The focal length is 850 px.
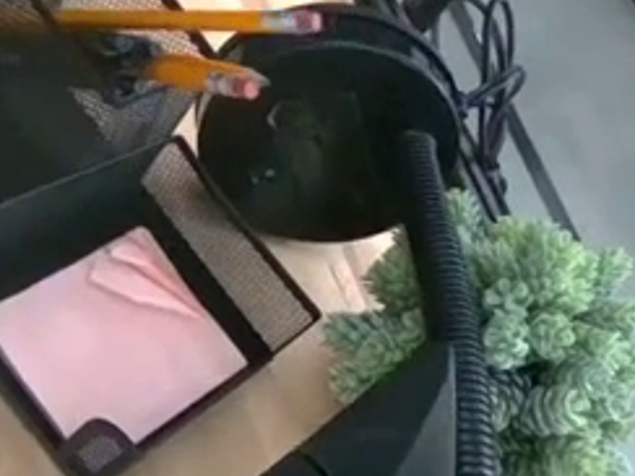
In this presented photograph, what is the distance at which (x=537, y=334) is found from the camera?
31.4 centimetres

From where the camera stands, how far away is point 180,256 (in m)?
0.399

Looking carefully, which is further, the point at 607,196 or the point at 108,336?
the point at 607,196

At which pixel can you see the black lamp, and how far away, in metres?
[342, 152], 0.391 metres

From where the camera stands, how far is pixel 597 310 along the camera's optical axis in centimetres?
34.3

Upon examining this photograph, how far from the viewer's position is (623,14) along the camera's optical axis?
2.701 metres

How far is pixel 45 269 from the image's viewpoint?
0.367 m

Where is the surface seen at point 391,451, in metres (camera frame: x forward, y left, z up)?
(0.074, -0.007, -0.019)

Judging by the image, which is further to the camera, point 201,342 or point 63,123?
point 201,342

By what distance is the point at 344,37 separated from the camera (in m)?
0.361

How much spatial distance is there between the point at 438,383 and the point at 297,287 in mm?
329

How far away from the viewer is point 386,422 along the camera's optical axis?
0.265 feet

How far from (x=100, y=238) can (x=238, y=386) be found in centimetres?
8.7

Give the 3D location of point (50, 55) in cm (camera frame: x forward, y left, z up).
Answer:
(32.3, 9.2, 6.5)

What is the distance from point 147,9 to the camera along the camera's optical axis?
348 millimetres

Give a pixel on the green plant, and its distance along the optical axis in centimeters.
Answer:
[519, 344], 31.1 centimeters

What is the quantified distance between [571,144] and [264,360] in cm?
191.5

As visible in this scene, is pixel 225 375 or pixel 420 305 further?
pixel 225 375

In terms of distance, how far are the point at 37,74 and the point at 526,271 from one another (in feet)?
0.651
